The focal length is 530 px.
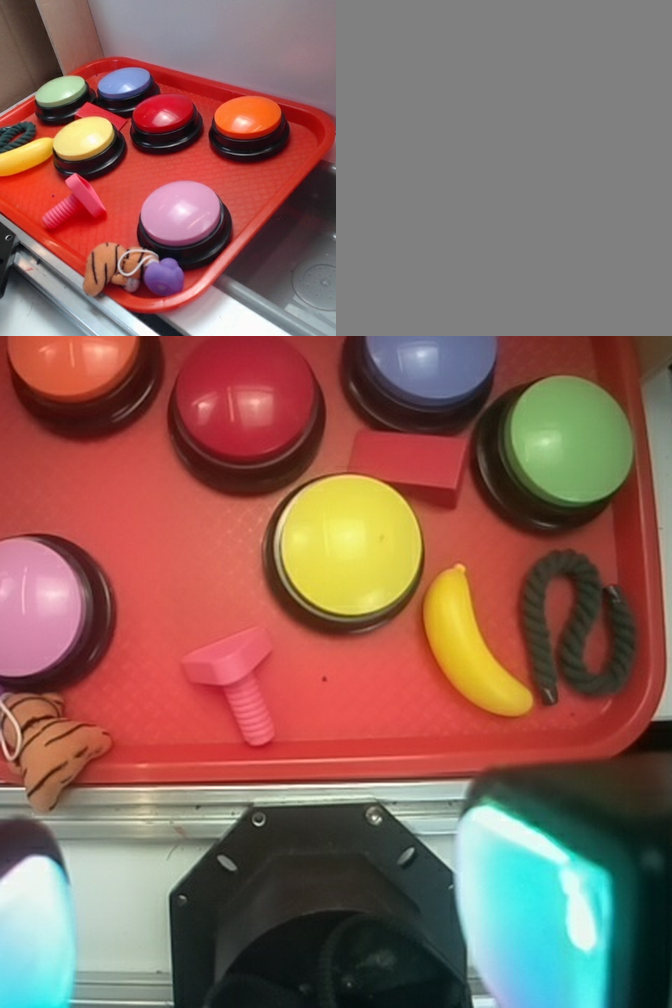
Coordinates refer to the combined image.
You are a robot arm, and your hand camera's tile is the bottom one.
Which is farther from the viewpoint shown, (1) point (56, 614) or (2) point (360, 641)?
(2) point (360, 641)

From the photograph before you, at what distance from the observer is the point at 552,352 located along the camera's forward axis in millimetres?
315

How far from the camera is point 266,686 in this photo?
0.291 meters

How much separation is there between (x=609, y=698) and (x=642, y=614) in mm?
51

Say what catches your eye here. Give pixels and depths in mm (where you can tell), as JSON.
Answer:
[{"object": "striped tiger toy", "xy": [56, 745], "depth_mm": 248}, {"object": "blue button", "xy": [431, 341], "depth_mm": 266}, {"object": "dark green rope ring", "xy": [579, 623]}, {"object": "red tray", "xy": [138, 727], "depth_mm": 281}, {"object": "red button", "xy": [244, 395], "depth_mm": 251}, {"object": "banana", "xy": [476, 642], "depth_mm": 290}]

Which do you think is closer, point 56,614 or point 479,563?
point 56,614

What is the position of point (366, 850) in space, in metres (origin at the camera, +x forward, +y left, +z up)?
(0.276, -0.017, -0.093)

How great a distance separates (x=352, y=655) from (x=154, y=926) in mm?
188

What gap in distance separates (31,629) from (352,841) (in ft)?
0.640

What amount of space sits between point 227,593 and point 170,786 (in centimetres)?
11.2

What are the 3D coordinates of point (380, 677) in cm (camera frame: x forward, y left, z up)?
(30.2, -2.6, -0.3)

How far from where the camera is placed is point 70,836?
274 millimetres

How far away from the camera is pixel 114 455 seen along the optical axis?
27.8 centimetres

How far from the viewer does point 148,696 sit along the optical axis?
0.921 ft

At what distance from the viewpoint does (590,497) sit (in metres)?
0.279

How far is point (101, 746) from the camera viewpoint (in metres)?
0.267

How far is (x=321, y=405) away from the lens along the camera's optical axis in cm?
27.7
